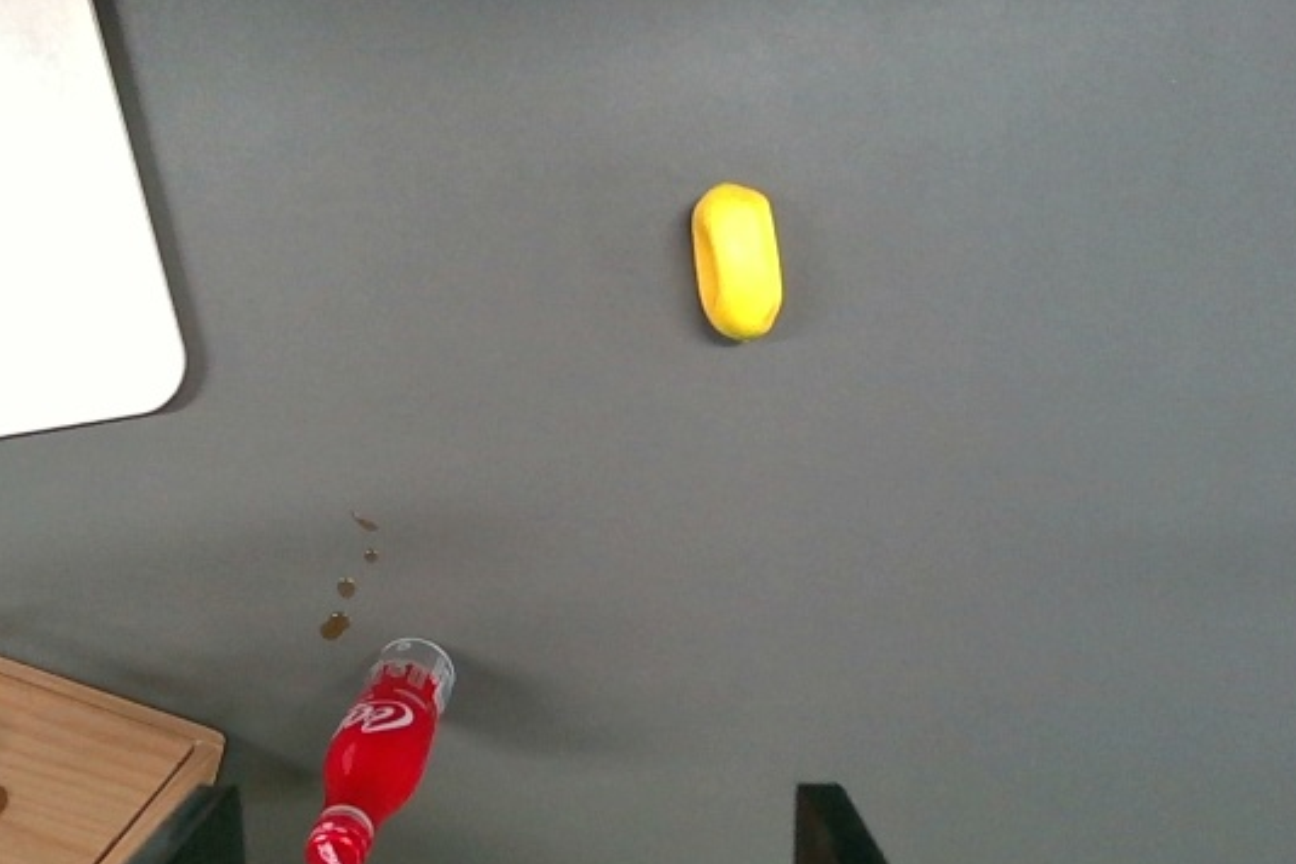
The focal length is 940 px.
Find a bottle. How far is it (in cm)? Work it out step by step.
Pixel: (379, 746)
Opposite edges: (332, 738), (419, 781)
Apparent size = √((419 - 332)² + (781 - 738)²) = 97 px
True size ≈ 5.2 cm
Distance = focal length × true size / apparent size = 940 × 5.2 / 97 = 50.4 cm
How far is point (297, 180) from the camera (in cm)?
53.0
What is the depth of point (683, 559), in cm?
58.4
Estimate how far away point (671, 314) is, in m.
0.545
